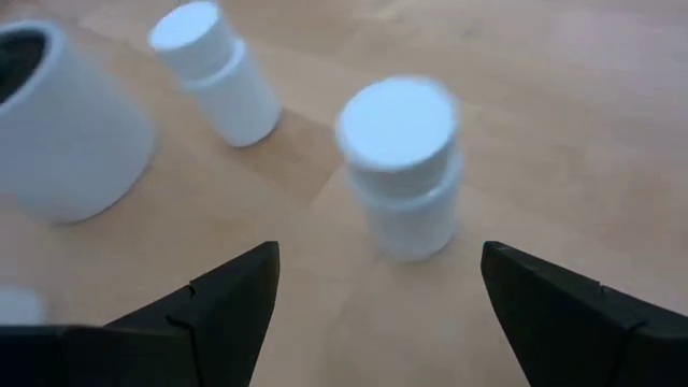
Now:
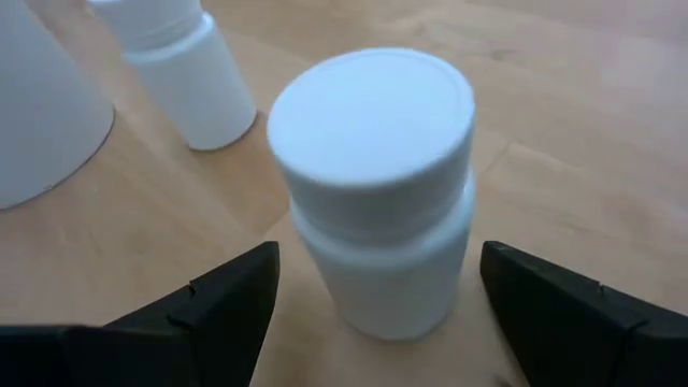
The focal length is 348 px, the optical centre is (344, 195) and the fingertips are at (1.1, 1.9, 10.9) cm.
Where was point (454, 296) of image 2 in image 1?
[453, 228]
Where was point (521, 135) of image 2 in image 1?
[489, 102]
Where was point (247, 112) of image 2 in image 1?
[274, 111]
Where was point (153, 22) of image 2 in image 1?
[202, 59]
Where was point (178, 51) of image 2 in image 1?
[223, 77]
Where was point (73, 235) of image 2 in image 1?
[156, 226]
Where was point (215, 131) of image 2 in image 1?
[250, 131]
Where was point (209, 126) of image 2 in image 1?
[244, 128]
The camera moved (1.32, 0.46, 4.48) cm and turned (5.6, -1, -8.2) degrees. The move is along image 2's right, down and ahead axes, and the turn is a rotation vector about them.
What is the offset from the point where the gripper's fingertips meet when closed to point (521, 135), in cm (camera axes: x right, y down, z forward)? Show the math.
Same point in image 1: (489, 102)
Lens distortion: small, but the point shifts too little to triangulate reliably
Depth ≈ 13.9 cm
Right of the camera = (x - centre x) * depth / focal length = (521 - 344) * 13.9 / 348 = 7.1 cm
Down from the camera = (y - centre y) * depth / focal length = (135 - 195) * 13.9 / 348 = -2.4 cm
From the fingertips = (right, down, depth) - fingertips = (7.1, -2.4, 13.9) - (1.1, 1.9, 10.9) = (6.0, -4.3, 3.0) cm
Would the fingertips close on that exact spot? no
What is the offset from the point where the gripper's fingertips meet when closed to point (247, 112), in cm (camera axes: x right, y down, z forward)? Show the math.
Same point in image 1: (274, 111)
Lens distortion: small
Corrected for the turn = (274, 111) rotated by (-5.6, 1, 8.2) degrees = (292, 138)
Shift in x = 292 - 247 = 45 px
Pixels from centre = 292 - 344 = -52 px
Depth = (focal length * move right - pixels from centre * move ahead) / shift = (348 * 1.32 - (-52) * 4.48) / 45 = (459.36 - (-232.96)) / 45 = 692.32 / 45 = 15.4 cm
Right of the camera = (x - centre x) * depth / focal length = (247 - 344) * 15.4 / 348 = -4.3 cm
Down from the camera = (y - centre y) * depth / focal length = (112 - 195) * 15.4 / 348 = -3.7 cm
From the fingertips = (right, down, depth) - fingertips = (-4.3, -3.7, 15.4) - (1.1, 1.9, 10.9) = (-5.4, -5.6, 4.5) cm
Would the fingertips close on that exact spot? no
